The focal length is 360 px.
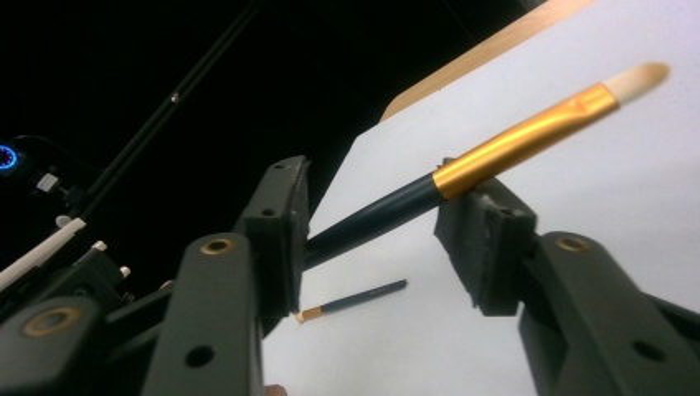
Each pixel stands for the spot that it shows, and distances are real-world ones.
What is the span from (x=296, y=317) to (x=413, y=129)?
0.250 metres

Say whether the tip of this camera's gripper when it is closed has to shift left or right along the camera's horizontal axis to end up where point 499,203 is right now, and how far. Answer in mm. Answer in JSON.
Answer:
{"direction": "right", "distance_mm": 25}

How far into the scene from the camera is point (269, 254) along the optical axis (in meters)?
0.080

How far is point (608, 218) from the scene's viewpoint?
0.571 ft

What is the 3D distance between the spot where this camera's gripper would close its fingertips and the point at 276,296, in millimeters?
42

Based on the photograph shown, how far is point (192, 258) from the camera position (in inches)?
2.71

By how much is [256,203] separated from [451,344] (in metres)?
0.167

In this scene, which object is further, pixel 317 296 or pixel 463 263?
pixel 317 296

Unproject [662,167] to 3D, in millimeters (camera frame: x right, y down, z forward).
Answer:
(147, -14, 167)

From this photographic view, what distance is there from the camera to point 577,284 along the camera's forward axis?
0.061 metres

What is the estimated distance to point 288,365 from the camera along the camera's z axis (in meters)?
0.338

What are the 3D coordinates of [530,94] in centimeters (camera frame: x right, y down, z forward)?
(14.3, -8.2, 28.3)

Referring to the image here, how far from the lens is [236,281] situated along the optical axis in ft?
0.208

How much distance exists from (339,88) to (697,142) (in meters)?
1.304

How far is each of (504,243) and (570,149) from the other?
179 mm

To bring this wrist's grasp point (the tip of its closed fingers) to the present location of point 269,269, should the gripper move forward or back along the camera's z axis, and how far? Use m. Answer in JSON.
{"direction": "back", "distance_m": 0.031}

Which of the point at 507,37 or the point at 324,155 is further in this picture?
the point at 324,155

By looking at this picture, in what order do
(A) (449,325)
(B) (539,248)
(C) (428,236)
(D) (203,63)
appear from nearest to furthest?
1. (B) (539,248)
2. (A) (449,325)
3. (C) (428,236)
4. (D) (203,63)

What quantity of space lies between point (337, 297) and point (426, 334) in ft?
0.429

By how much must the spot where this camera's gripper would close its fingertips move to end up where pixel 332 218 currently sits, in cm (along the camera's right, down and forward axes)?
(-3.1, 2.0, 35.5)

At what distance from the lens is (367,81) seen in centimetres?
143.7

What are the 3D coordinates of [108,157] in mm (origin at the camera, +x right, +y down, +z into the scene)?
(-641, -107, 947)

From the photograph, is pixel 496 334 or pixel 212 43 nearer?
pixel 496 334

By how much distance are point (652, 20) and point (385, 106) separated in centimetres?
127.9

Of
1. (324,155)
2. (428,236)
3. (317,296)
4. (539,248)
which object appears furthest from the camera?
(324,155)

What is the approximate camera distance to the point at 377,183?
41.9 centimetres

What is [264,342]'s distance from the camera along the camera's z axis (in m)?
0.409
